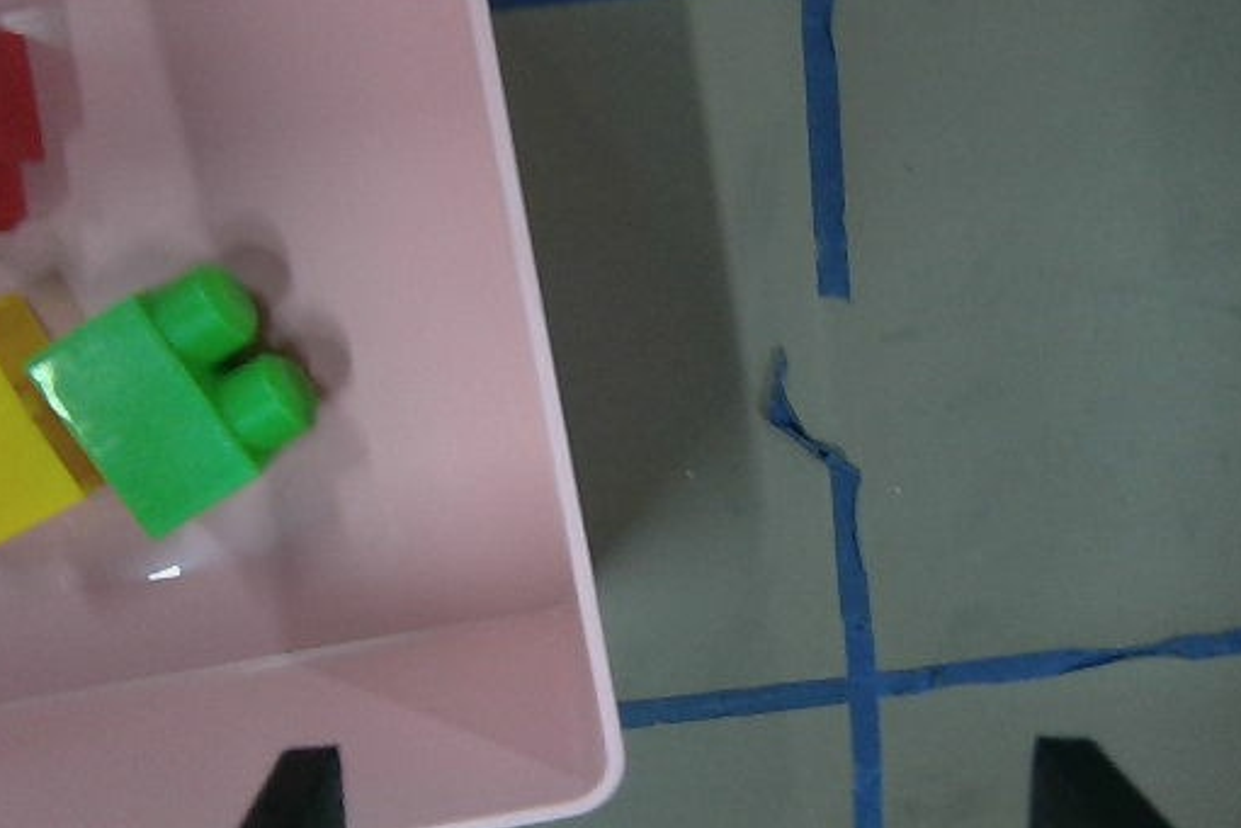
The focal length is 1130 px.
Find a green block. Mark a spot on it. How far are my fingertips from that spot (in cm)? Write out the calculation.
Where the fingertips would meet: at (680, 768), depth ≈ 16.0 cm
Green block: at (180, 421), depth ≈ 32.1 cm
Forward = object depth - fingertip depth = 32.1 - 16.0 = 16.1 cm
Right of the fingertips ≈ -13.0 cm
Down from the fingertips ≈ -4.1 cm
Total distance = √(forward² + right² + down²) = √(16.1² + (-13.0)² + (-4.1)²) = 21.1 cm
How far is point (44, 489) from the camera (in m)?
0.322
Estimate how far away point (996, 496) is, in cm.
37.0
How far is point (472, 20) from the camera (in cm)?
24.0
